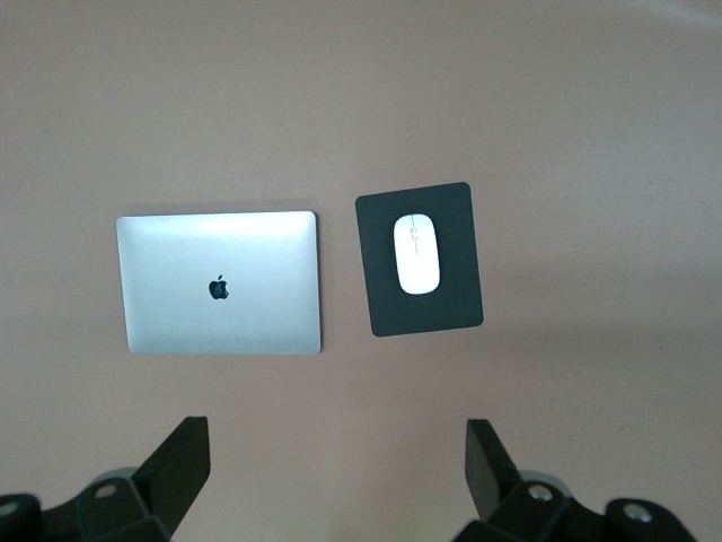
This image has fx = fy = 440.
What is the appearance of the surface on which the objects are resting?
A plain, smooth beige surface.

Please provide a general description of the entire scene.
A closed silver laptop bearing a dark apple logo lies to the left of a dark rectangular pad, on which a white computer mouse rests. Both are placed on a plain beige surface viewed from above. Two black gripper parts are visible along the lower edge of the image.

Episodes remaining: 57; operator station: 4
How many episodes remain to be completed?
57 episodes.

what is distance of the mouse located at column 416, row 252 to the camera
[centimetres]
I'd say 61.2 cm.

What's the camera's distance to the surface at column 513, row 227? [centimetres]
About 61.9 cm from the camera.

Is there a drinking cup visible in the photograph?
No, there is not.

